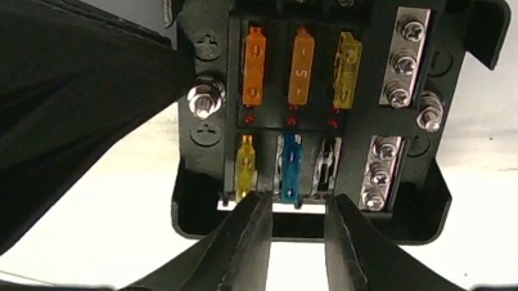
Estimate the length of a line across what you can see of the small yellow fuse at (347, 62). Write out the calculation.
True span ≈ 2.1 cm
Opposite edges: (339, 108), (352, 35)
Apparent span = √((352 - 339)² + (108 - 35)²) = 74 px
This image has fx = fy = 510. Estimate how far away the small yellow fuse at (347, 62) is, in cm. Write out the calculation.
Depth = focal length × true span / apparent span = 510 × 2.1 / 74 = 14.5 cm
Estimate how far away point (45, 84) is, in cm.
10.9
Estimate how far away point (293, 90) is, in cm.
13.9
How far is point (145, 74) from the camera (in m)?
0.132
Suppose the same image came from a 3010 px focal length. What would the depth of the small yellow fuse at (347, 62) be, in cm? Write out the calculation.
Depth = focal length × true span / apparent span = 3010 × 2.1 / 74 = 85.4 cm
